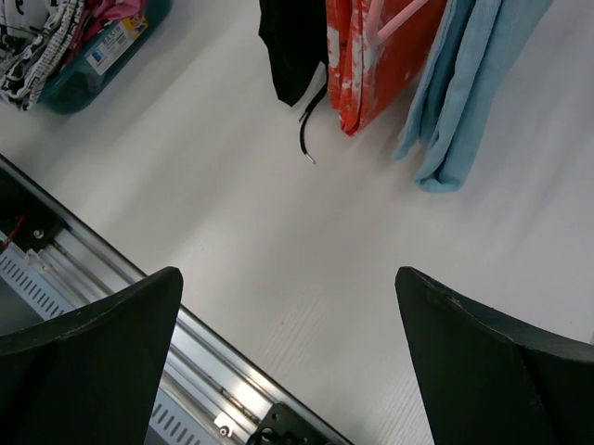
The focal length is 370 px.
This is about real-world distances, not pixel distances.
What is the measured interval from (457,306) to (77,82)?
26.12 inches

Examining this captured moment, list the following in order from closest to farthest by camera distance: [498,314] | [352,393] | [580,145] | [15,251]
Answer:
[498,314], [352,393], [580,145], [15,251]

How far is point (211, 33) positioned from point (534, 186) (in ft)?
1.81

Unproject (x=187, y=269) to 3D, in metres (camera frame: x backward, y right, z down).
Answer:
(-0.492, -0.149, 0.059)

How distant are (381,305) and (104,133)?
50.8cm

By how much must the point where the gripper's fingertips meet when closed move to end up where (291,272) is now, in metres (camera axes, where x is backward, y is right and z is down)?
(-0.317, -0.003, 0.039)

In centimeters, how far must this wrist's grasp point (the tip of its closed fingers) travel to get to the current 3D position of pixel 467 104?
22.9

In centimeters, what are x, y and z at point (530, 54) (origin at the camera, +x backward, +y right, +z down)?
(-50.4, 32.8, -24.1)

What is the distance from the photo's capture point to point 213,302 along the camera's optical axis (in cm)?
47.1

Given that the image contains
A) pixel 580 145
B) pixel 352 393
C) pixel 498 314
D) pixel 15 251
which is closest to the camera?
pixel 498 314

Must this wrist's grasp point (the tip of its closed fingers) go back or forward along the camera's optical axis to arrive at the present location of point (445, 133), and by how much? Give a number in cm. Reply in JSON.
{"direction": "forward", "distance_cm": 16.5}

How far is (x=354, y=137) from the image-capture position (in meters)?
0.51

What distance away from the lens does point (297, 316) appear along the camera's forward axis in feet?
1.47

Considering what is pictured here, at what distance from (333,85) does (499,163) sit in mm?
236

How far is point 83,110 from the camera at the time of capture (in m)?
0.61

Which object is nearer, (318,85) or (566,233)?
(566,233)

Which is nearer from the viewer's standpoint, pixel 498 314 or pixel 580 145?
pixel 498 314

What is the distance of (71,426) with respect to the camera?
0.250ft

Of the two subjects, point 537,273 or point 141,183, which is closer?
point 537,273

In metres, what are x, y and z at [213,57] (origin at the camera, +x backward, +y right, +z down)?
(-0.600, -0.139, -0.279)

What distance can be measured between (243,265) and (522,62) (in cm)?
47.7

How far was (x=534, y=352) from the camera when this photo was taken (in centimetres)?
6.9

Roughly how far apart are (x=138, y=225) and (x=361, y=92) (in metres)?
0.36

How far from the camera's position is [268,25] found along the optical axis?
14.79 inches

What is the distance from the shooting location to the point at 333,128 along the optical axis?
0.52m

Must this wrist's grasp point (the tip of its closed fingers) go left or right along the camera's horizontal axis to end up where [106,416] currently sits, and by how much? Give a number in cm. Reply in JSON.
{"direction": "left", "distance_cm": 4.4}

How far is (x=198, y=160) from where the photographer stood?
0.54 m
